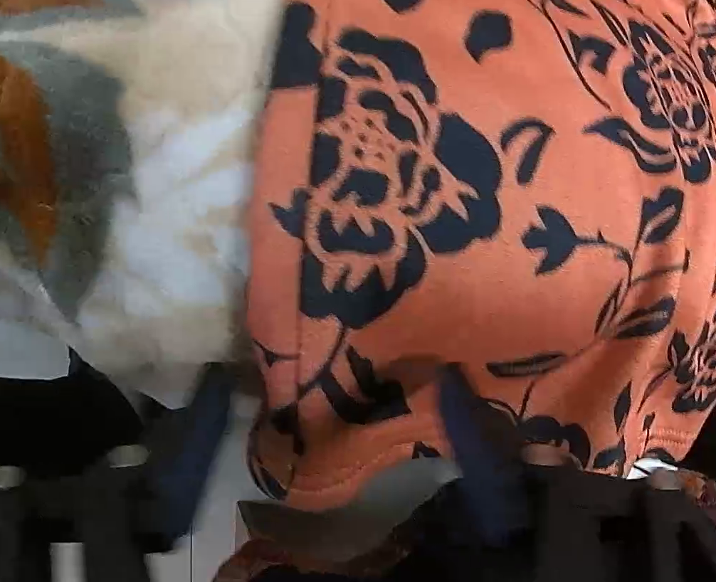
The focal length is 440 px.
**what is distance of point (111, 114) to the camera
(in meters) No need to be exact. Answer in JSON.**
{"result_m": 0.07}

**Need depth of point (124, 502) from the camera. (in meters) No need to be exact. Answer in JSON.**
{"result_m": 0.06}

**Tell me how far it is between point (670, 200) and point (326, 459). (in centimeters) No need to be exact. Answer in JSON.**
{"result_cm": 13}

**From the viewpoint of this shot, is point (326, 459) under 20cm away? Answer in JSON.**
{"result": true}

